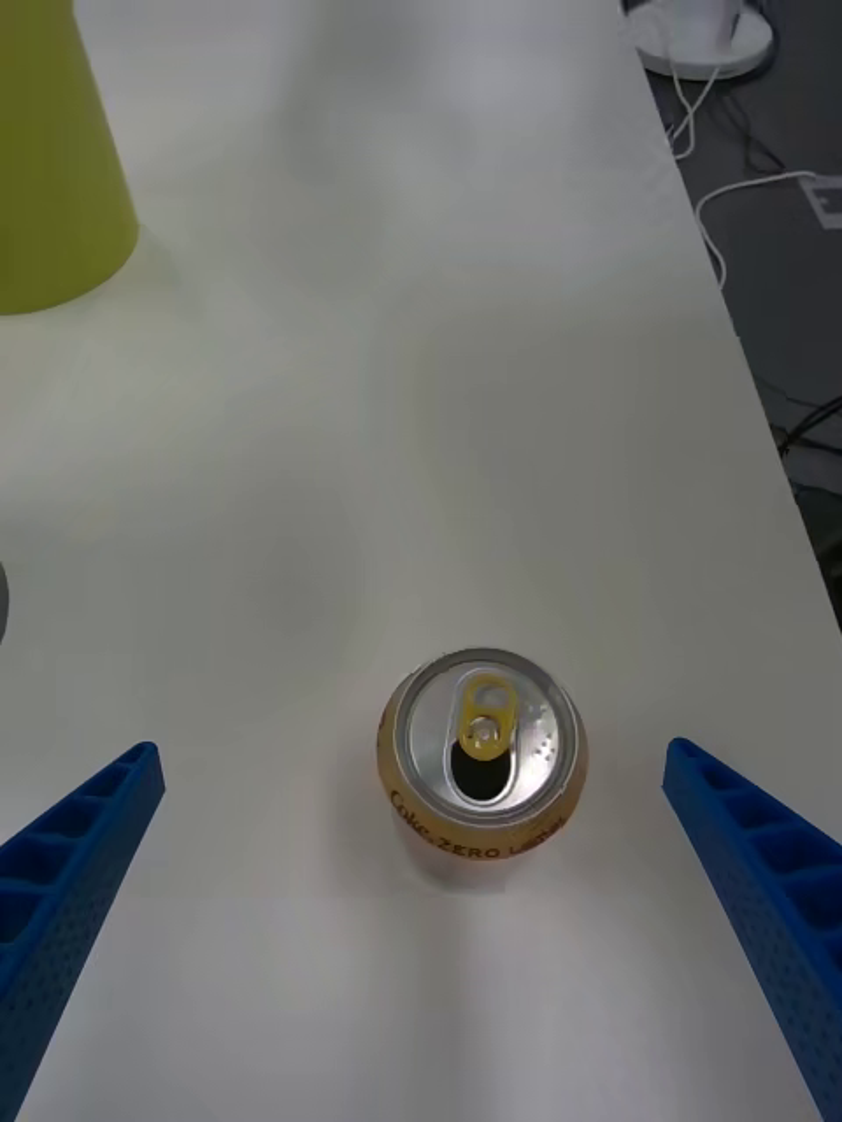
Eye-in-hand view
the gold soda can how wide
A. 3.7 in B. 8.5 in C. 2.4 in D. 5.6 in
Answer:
C
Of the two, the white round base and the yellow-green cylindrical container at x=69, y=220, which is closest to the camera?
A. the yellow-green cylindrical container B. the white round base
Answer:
A
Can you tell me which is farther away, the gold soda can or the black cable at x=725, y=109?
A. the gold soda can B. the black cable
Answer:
B
